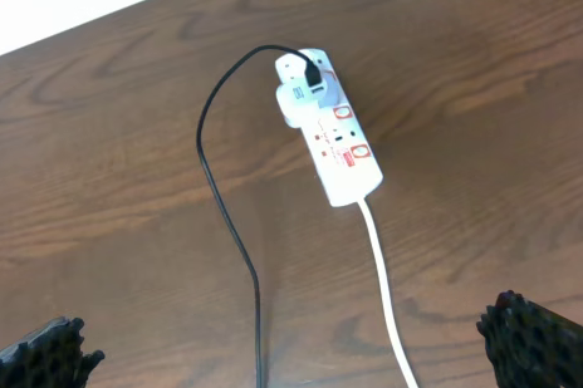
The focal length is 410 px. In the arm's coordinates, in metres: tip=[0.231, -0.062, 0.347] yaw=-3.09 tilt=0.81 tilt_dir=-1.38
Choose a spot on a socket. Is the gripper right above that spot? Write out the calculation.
Socket: pixel (336, 143)
Spot straight below the gripper: (323, 349)
Gap right in the image ~ 0.024 m
Gap up in the image ~ 0.221 m
Image right, in the arm's axes = (cos(yaw), sin(yaw)) = (cos(-3.09), sin(-3.09)) = (-0.999, -0.052)
Image up, in the arm's axes = (-sin(yaw), cos(yaw)) = (0.052, -0.999)
Move = gap right * image right + gap up * image up = 0.024 * (-0.999, -0.052) + 0.221 * (0.052, -0.999) = (-0.012, -0.222) m
Target = tip + move = (0.231, -0.062) + (-0.012, -0.222) = (0.219, -0.284) m
Distance to move = sqrt((-0.012)**2 + (-0.222)**2) = 0.222 m
Lined up (within 0.02 m)? 0.222 >= 0.02, so no
